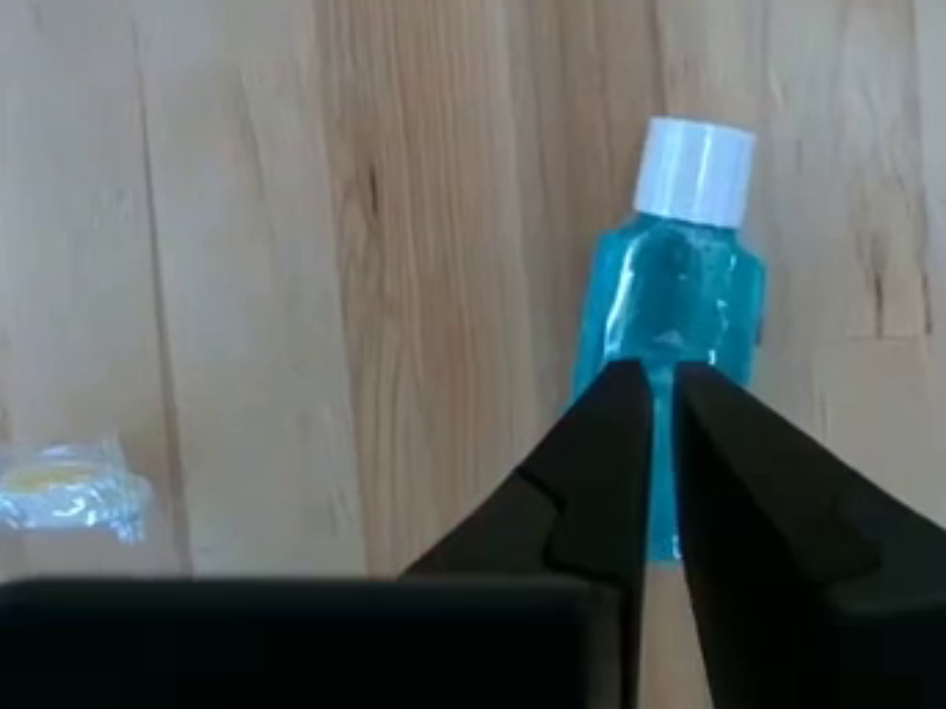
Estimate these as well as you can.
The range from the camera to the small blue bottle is 17.9 cm.
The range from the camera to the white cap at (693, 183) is 17.6 cm.
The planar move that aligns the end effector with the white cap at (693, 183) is 1.3 cm right and 0.5 cm up.
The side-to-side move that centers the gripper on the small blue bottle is 0.9 cm right.
